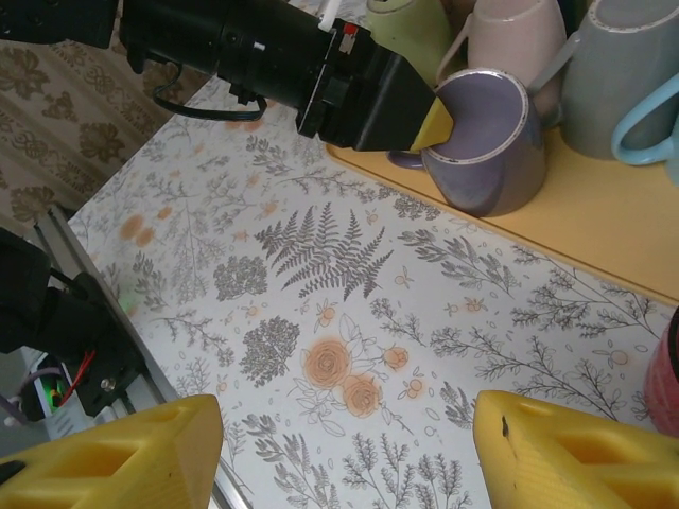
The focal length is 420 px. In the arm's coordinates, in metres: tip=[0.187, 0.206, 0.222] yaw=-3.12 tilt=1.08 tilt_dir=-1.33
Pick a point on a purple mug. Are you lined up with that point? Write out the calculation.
Purple mug: pixel (483, 138)
Going straight down, the gripper lands at: (477, 487)
Error right in the image ≈ 0.055 m
Error up in the image ≈ 0.199 m
Image right, in the arm's axes = (cos(yaw), sin(yaw)) = (cos(-3.12), sin(-3.12)) = (-1.000, -0.022)
Image up, in the arm's axes = (-sin(yaw), cos(yaw)) = (0.022, -1.000)
Move = error right × image right + error up × image up = 0.055 × (-1.000, -0.022) + 0.199 × (0.022, -1.000) = (-0.051, -0.200) m
New position = tip + move = (0.187, 0.206) + (-0.051, -0.200) = (0.136, 0.006) m
Distance to move = √((-0.051)² + (-0.200)²) = 0.206 m
Lined up (within 0.02 m)? 0.206 ≥ 0.02, so no
